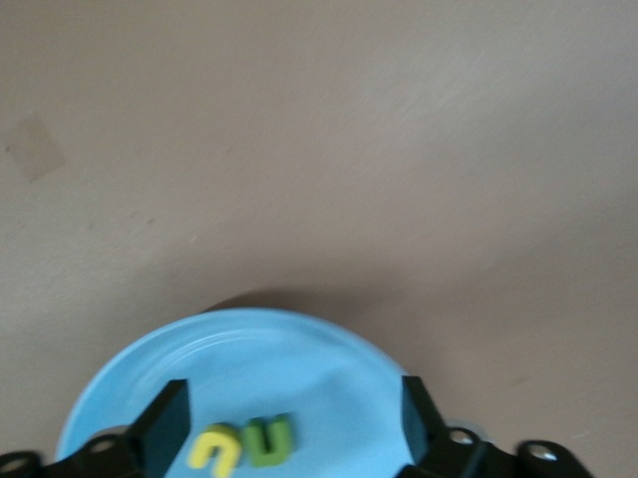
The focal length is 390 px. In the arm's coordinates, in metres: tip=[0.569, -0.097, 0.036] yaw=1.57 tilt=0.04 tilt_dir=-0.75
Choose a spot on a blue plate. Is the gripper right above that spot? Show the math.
Blue plate: pixel (299, 368)
Going straight down, the gripper lands at: (304, 353)
Gap right in the image ~ -0.003 m
Gap up in the image ~ -0.009 m
Image right, in the arm's axes = (cos(yaw), sin(yaw)) = (cos(1.57), sin(1.57)) = (0.001, 1.000)
Image up, in the arm's axes = (-sin(yaw), cos(yaw)) = (-1.000, 0.001)
Move = gap right * image right + gap up * image up = -0.003 * (0.001, 1.000) + (-0.009) * (-1.000, 0.001) = (0.009, -0.003) m
Target = tip + move = (0.569, -0.097) + (0.009, -0.003) = (0.578, -0.100) m
Length of the move = sqrt(0.009**2 + (-0.003)**2) = 0.009 m
Lined up (within 0.02 m)? 0.009 < 0.02, so yes
